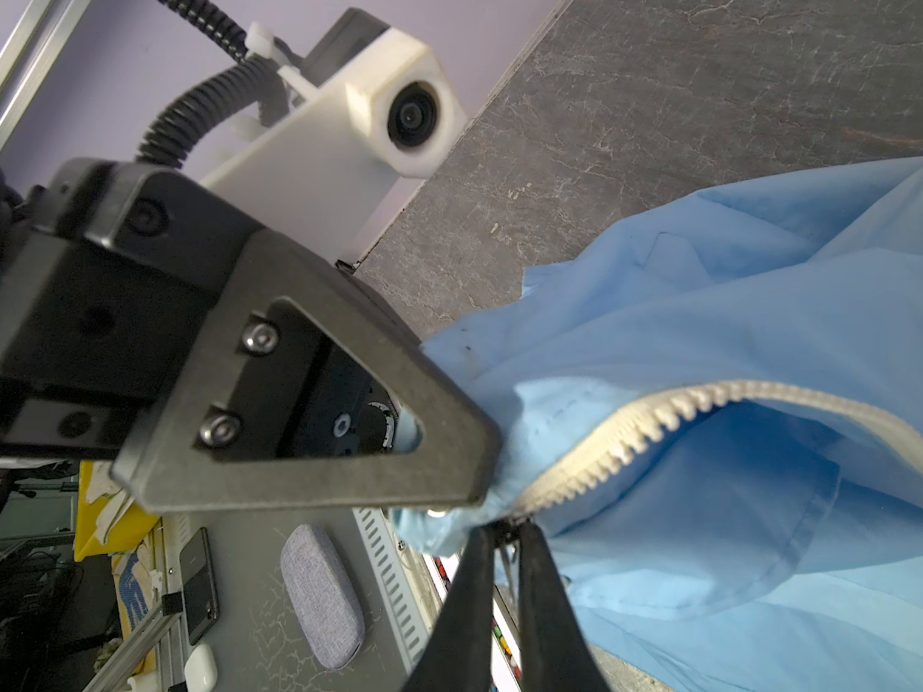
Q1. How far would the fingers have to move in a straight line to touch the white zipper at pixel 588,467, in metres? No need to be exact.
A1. ~0.03 metres.

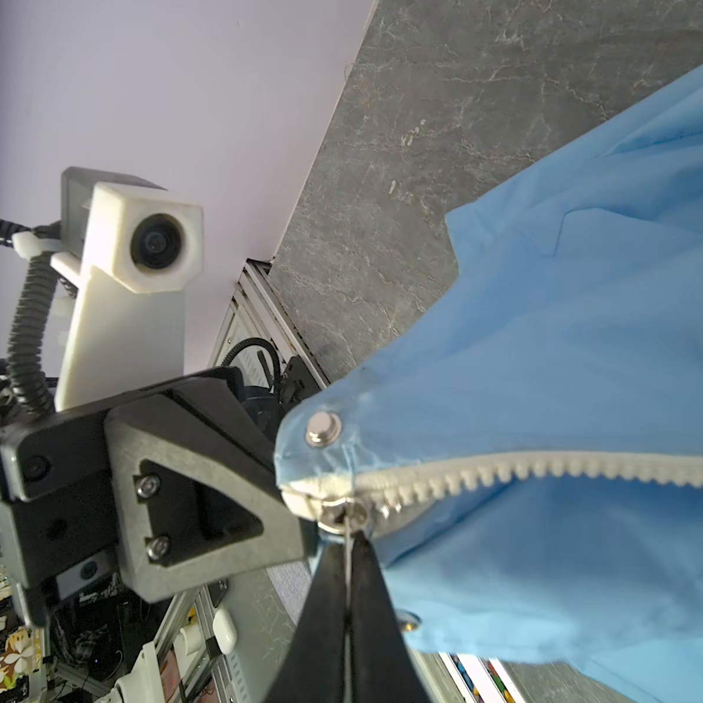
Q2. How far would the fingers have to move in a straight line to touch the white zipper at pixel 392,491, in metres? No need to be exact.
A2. ~0.02 metres.

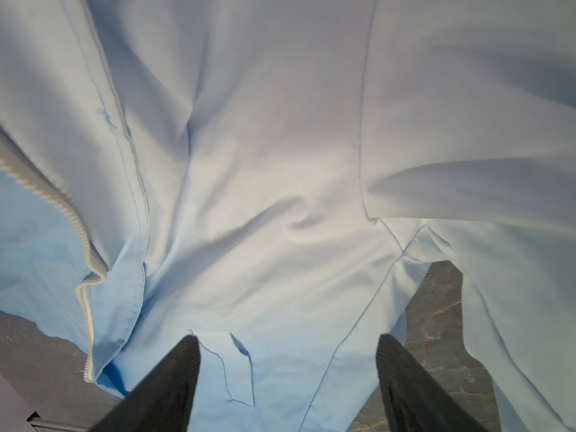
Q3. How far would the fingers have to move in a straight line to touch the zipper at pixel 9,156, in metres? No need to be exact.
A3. ~0.12 metres.

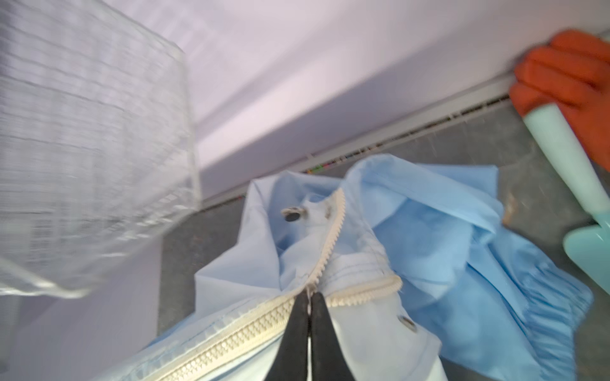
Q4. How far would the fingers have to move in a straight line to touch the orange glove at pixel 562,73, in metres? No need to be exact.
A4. ~0.34 metres.

